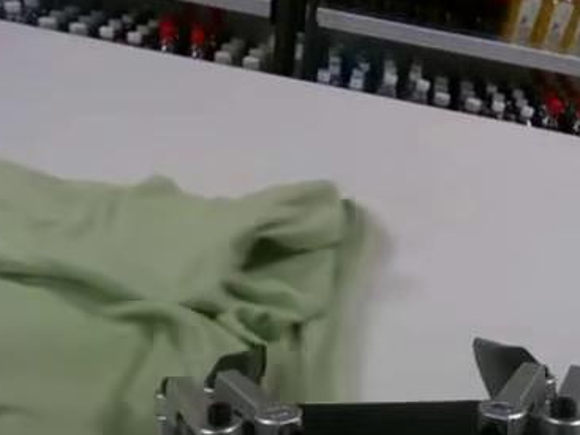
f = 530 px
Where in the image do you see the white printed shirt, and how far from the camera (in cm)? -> No white printed shirt in view
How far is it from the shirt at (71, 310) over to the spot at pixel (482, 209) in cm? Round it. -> 30 centimeters
